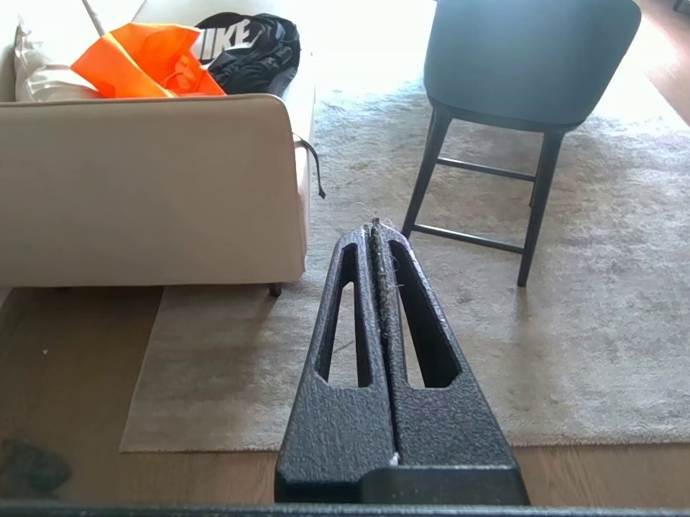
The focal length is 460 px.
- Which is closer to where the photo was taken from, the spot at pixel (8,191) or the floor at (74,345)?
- The spot at pixel (8,191).
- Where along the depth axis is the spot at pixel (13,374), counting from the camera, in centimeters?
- 118.4cm.
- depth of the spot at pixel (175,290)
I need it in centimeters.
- 135.6cm.
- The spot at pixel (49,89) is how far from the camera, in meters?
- 0.966m.
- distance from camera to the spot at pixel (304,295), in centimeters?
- 134.4cm.
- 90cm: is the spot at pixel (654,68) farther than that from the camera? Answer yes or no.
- Yes.
